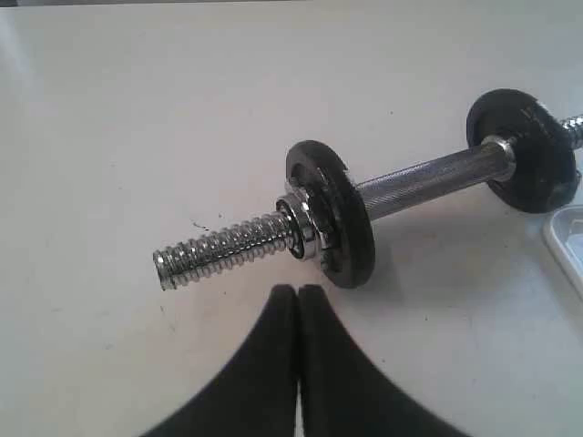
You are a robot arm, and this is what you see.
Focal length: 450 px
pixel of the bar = [420, 178]
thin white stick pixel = No thin white stick in this image.
